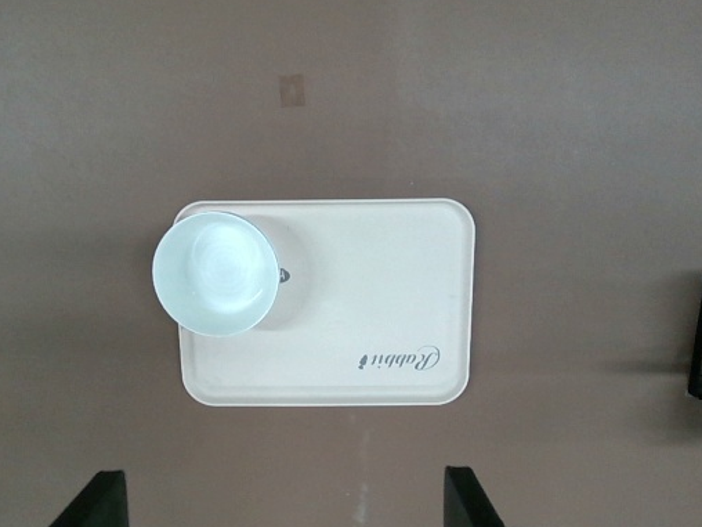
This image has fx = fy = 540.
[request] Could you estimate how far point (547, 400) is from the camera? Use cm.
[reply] 59.3 centimetres
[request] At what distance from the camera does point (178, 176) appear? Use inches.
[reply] 21.1 inches
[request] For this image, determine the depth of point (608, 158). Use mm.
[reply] 548 millimetres
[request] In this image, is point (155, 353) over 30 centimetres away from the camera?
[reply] yes
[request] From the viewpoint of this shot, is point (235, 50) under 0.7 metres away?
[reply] yes
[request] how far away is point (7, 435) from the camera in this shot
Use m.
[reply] 0.578 metres
